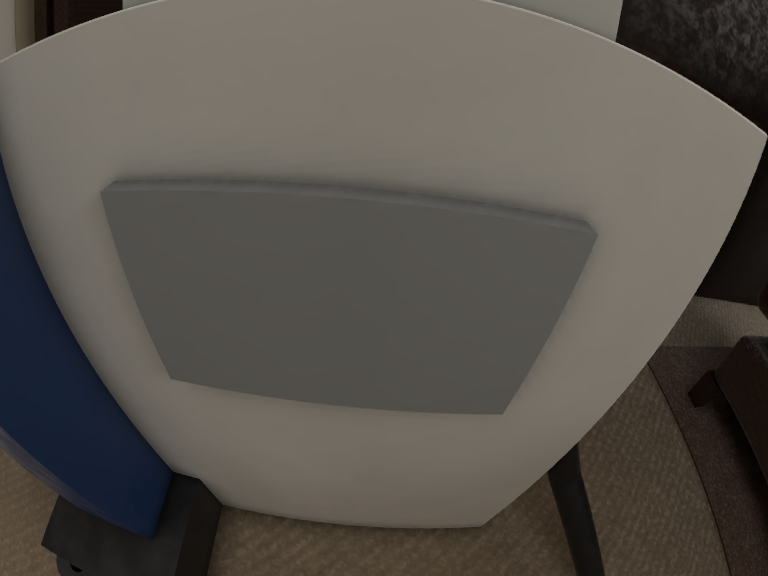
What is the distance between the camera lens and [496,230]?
0.169m

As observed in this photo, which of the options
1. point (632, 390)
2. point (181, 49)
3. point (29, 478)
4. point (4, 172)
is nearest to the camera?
point (181, 49)

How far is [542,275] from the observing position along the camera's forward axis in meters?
0.185

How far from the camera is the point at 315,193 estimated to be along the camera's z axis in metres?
0.163

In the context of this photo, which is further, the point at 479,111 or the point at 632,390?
the point at 632,390

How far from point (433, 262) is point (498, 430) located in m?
0.220

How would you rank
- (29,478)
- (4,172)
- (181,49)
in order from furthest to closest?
1. (29,478)
2. (4,172)
3. (181,49)

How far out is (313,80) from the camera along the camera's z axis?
140mm

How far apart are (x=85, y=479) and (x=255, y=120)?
402mm

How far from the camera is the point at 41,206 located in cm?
17.4

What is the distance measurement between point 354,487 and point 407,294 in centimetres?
34.5

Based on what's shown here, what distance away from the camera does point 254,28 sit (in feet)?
0.404

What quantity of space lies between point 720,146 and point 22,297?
51.9 centimetres

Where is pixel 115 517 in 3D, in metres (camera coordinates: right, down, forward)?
(-0.333, 0.285, 0.289)

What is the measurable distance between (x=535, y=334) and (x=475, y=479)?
28.2 cm

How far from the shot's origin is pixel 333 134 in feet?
0.513

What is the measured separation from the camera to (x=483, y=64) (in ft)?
0.436

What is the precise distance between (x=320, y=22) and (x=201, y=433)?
404 mm

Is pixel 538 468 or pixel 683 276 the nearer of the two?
pixel 683 276

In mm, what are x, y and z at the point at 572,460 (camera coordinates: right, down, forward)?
(246, 225, 384)

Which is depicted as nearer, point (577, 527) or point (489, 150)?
point (489, 150)

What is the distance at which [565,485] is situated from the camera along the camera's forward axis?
0.395 meters

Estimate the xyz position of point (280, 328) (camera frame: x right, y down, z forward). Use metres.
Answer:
(-0.064, 0.025, 0.215)
